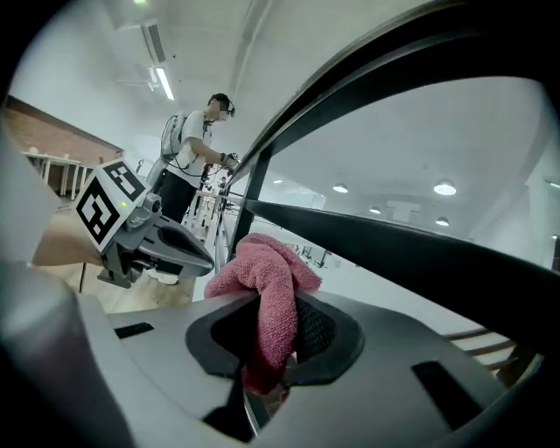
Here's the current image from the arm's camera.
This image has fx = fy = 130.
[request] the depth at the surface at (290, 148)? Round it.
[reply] 4.98 m
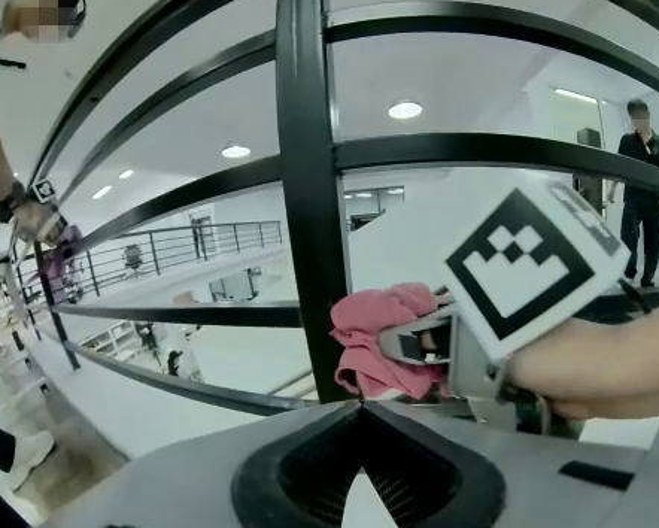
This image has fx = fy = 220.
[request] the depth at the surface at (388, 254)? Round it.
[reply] 1.84 m
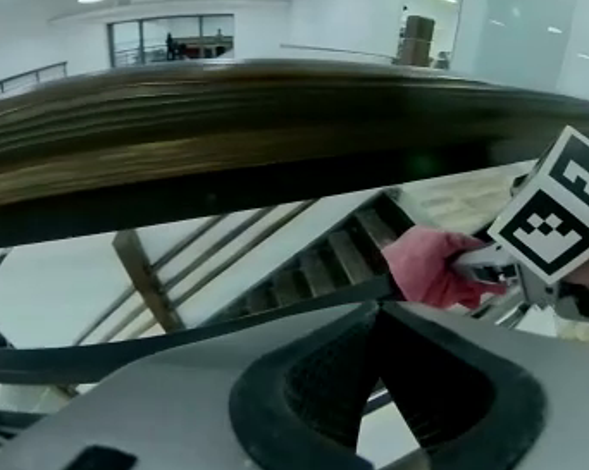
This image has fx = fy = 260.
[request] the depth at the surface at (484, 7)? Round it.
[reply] 2.12 m
